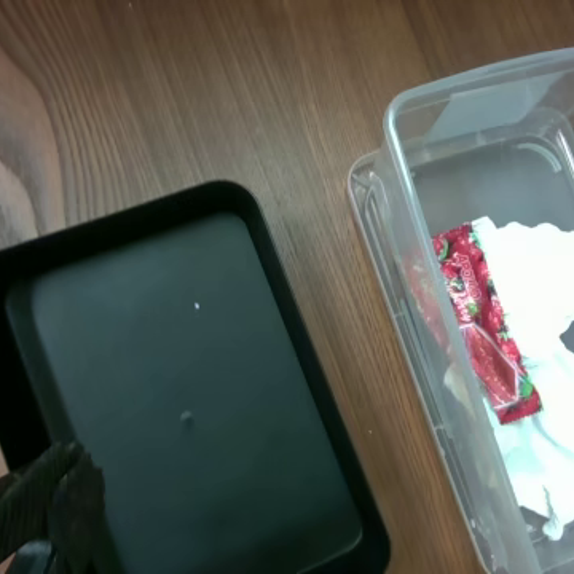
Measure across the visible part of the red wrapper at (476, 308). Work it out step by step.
Real size ≈ 13.5 cm
Edge pixels: (447, 232), (520, 418)
Apparent size = √((520 − 447)² + (418 − 232)²) = 200 px
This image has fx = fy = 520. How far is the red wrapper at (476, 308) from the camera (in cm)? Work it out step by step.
Depth = focal length × real size ÷ apparent size = 520 × 13.5 ÷ 200 = 35.1 cm
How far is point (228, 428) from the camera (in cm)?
35.0
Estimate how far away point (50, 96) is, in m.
0.360
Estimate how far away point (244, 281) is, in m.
0.364
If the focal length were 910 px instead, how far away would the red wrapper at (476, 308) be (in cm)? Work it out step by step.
Depth = focal length × real size ÷ apparent size = 910 × 13.5 ÷ 200 = 61.4 cm
